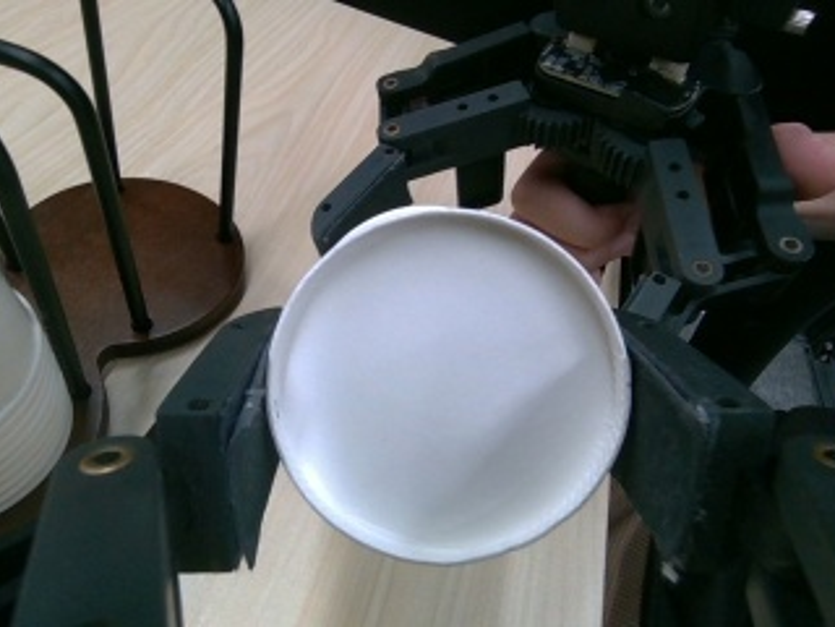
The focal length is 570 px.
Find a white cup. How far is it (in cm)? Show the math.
Position in the image: (450, 364)
Edge pixels: (321, 260), (572, 511)
Size in pixels = sqrt((572 - 321)^2 + (511 - 260)^2) = 355 px
Actual size: about 5.1 cm
Distance from the camera = focal length * actual size / size in pixels = 570 * 5.1 / 355 = 8.2 cm
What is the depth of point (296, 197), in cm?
32.9
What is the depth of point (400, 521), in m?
0.085
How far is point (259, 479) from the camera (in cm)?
8.2
